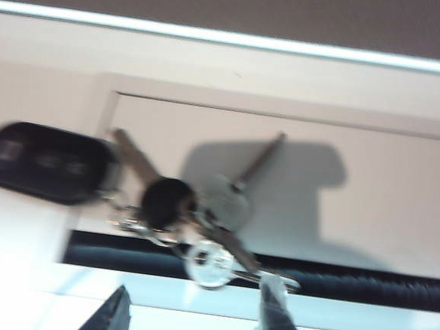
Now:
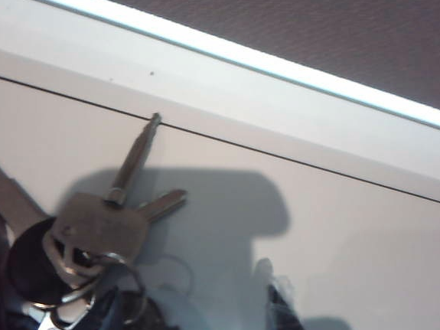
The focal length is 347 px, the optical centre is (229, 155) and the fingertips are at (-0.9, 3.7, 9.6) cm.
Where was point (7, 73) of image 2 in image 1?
[140, 92]
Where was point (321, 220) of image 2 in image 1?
[372, 173]
